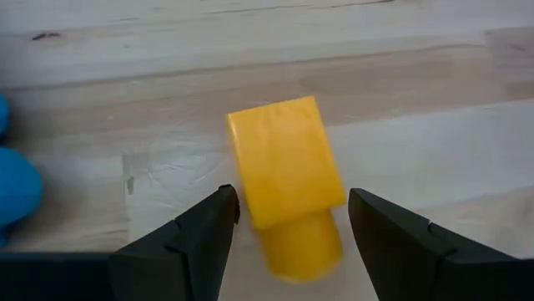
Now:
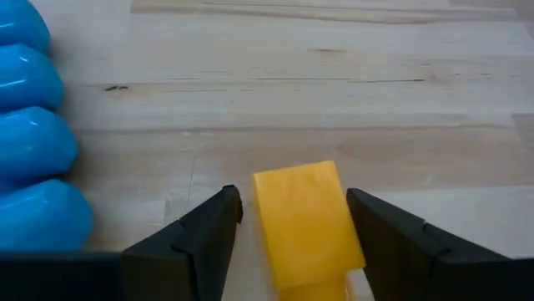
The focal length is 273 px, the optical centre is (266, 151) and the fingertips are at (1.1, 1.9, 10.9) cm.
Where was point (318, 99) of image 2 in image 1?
[277, 31]
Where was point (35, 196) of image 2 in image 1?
out of view
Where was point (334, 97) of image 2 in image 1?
[294, 27]
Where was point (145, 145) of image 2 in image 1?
[91, 98]
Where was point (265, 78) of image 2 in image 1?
[216, 11]
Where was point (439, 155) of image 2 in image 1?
[407, 81]
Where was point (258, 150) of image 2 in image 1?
[218, 92]
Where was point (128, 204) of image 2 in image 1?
[80, 163]
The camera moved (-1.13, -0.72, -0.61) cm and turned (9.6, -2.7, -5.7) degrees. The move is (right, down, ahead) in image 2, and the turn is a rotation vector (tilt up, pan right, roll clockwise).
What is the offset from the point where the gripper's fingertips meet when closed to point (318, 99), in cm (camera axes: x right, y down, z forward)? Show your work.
Match in image 1: (277, 31)
Lens distortion: small
With the camera's turn undone = (277, 31) rotated by (-9.6, 2.7, 5.7) degrees = (298, 84)
Parallax in x = 298 - 318 = -20 px
Pixels from centre = 298 - 266 = 32 px
Depth = (focal length * move right - pixels from centre * move ahead) / parallax = (273 * (-1.13) - 32 * (-0.61)) / (-20) = (-308.49 - (-19.52)) / (-20) = -288.97 / (-20) = 14.4 cm
Right of the camera = (x - centre x) * depth / focal length = (318 - 266) * 14.4 / 273 = 2.7 cm
Down from the camera = (y - centre y) * depth / focal length = (99 - 151) * 14.4 / 273 = -2.7 cm
From the fingertips = (right, down, depth) - fingertips = (2.7, -2.7, 14.4) - (1.1, 1.9, 10.9) = (1.6, -4.6, 3.5) cm
Between the fingers? no
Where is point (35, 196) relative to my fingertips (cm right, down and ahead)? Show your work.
Match in image 1: out of view, so can't triangulate
Estimated depth ≈ 8.9 cm
Right of the camera = (x - centre x) * depth / focal length = (35 - 266) * 8.9 / 273 = -7.5 cm
Down from the camera = (y - centre y) * depth / focal length = (196 - 151) * 8.9 / 273 = 1.5 cm
From the fingertips = (right, down, depth) - fingertips = (-7.5, 1.5, 8.9) - (1.1, 1.9, 10.9) = (-8.6, -0.4, -2.0) cm
Between the fingers? no
